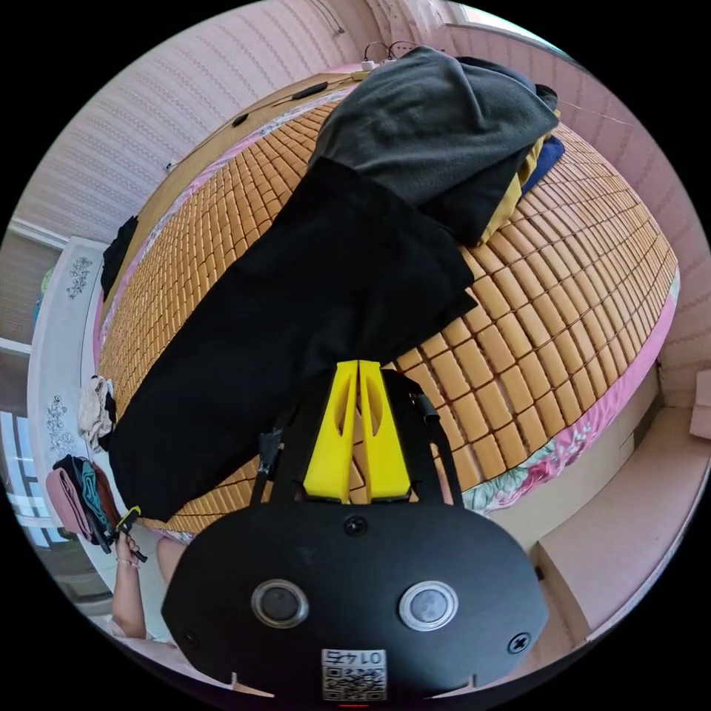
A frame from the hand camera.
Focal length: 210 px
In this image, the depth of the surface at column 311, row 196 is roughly 192 mm.
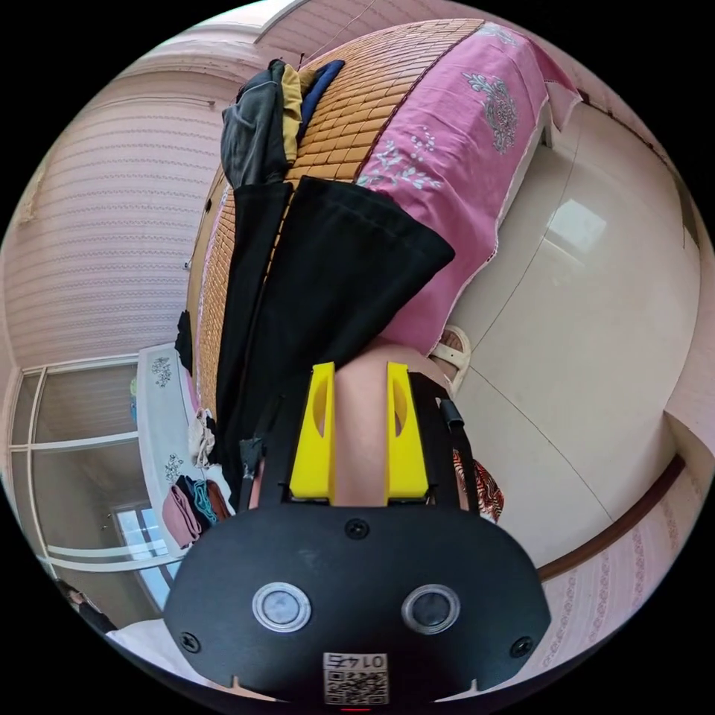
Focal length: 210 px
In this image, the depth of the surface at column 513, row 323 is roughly 507 mm.
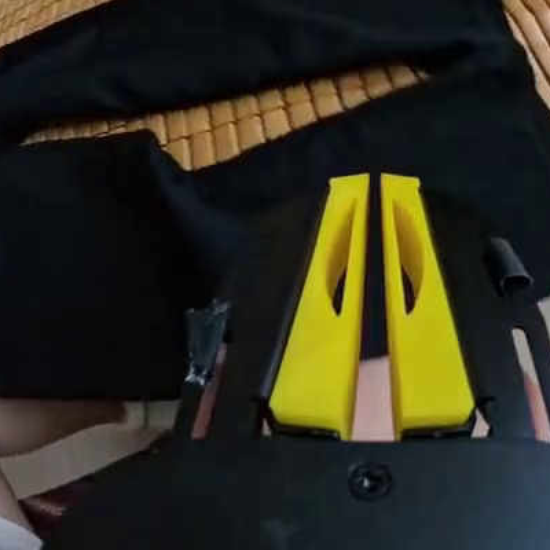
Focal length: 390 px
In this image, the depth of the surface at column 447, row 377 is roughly 65 mm.
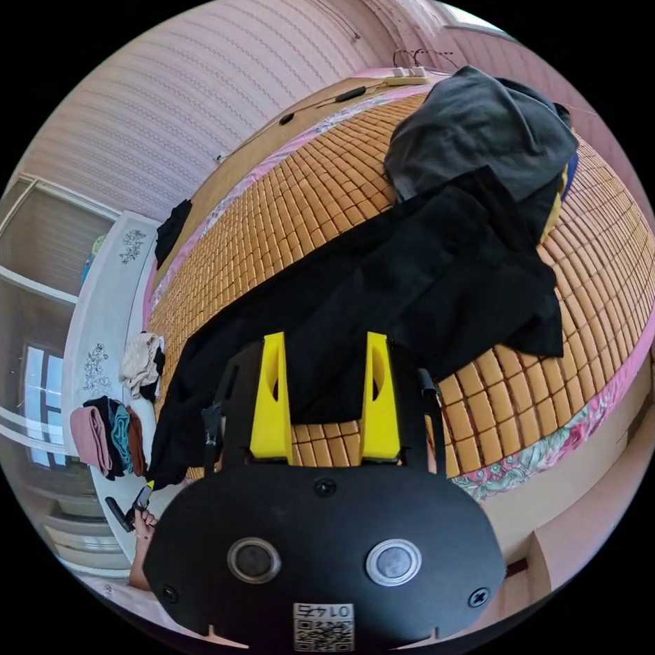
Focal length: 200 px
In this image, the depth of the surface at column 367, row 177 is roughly 301 mm.
